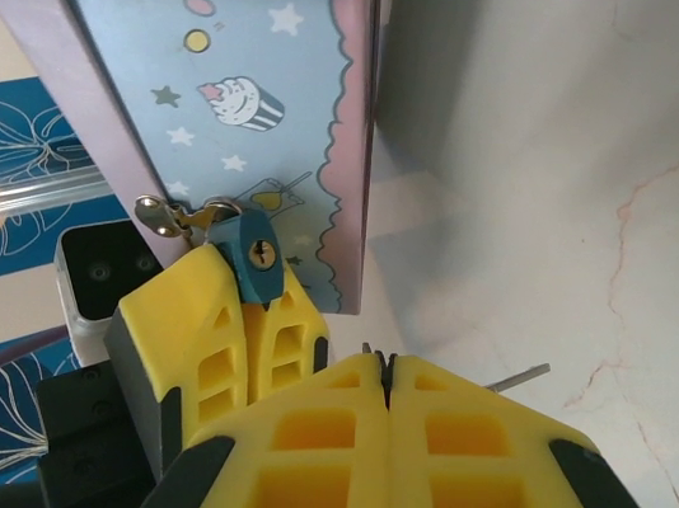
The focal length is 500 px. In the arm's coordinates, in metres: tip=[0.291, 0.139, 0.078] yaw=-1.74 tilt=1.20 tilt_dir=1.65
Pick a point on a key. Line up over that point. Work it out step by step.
Key: at (520, 377)
Spot straight below the gripper: (673, 281)
Offset right in the image ≈ -0.034 m
Offset up in the image ≈ -0.093 m
Image right, in the arm's axes = (cos(yaw), sin(yaw)) = (cos(-1.74), sin(-1.74)) = (-0.168, -0.986)
Image up, in the arm's axes = (-sin(yaw), cos(yaw)) = (0.986, -0.168)
Move = offset right * image right + offset up * image up = -0.034 * (-0.168, -0.986) + (-0.093) * (0.986, -0.168) = (-0.086, 0.049) m
New position = tip + move = (0.291, 0.139) + (-0.086, 0.049) = (0.205, 0.188) m
Length of the move = sqrt((-0.086)^2 + 0.049^2) = 0.099 m
Lined up to begin with (within 0.02 m)? 0.099 >= 0.02, so no
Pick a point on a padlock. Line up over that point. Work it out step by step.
Padlock: at (253, 257)
Spot straight below the gripper: (673, 281)
Offset right in the image ≈ -0.056 m
Offset up in the image ≈ -0.013 m, after correcting for the viewing angle (in raw pixels, the point is above the landing spot)
Image right, in the arm's axes = (cos(yaw), sin(yaw)) = (cos(-1.74), sin(-1.74)) = (-0.168, -0.986)
Image up, in the arm's axes = (-sin(yaw), cos(yaw)) = (0.986, -0.168)
Move = offset right * image right + offset up * image up = -0.056 * (-0.168, -0.986) + (-0.013) * (0.986, -0.168) = (-0.003, 0.057) m
New position = tip + move = (0.291, 0.139) + (-0.003, 0.057) = (0.288, 0.196) m
Length of the move = sqrt((-0.003)^2 + 0.057^2) = 0.057 m
Lined up to begin with (within 0.02 m)? 0.057 >= 0.02, so no
